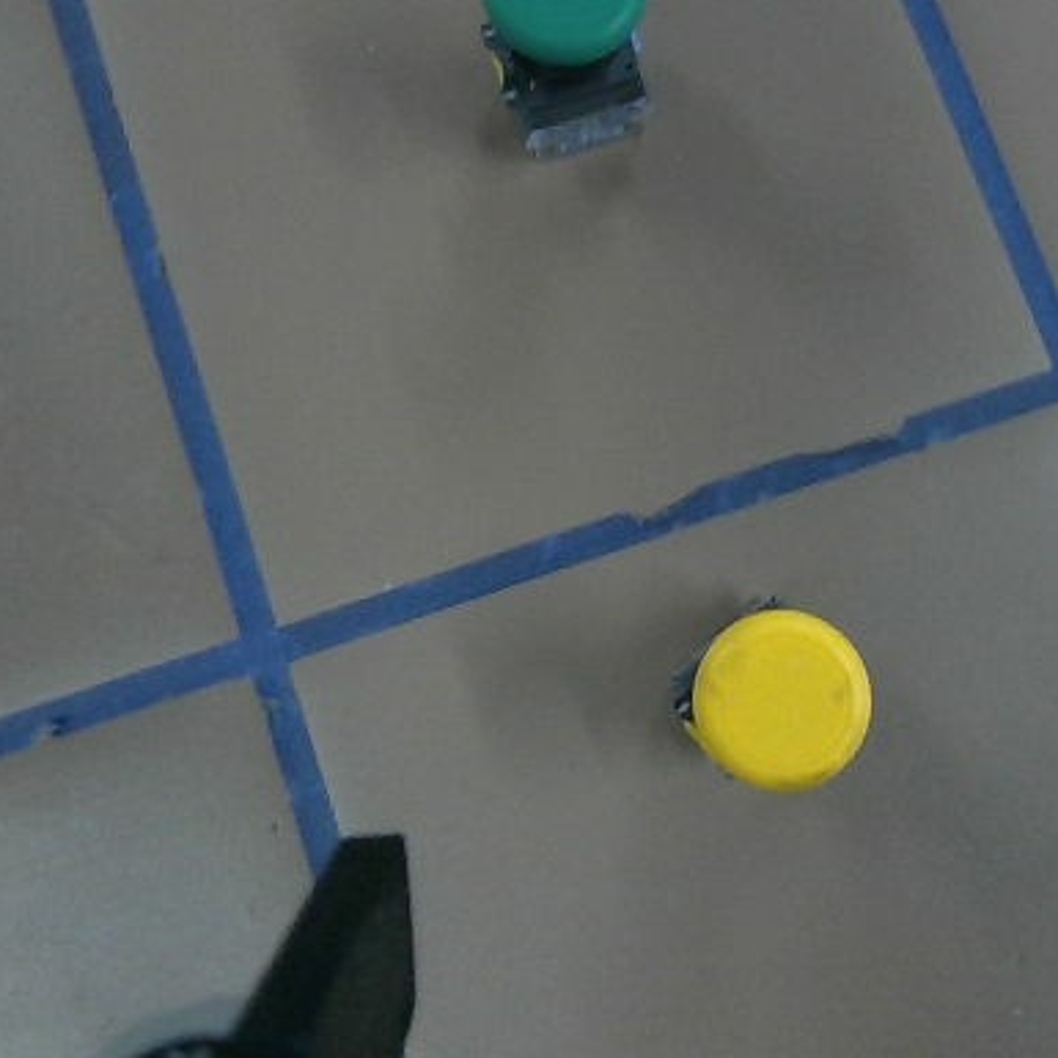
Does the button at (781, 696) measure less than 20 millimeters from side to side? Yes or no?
No.
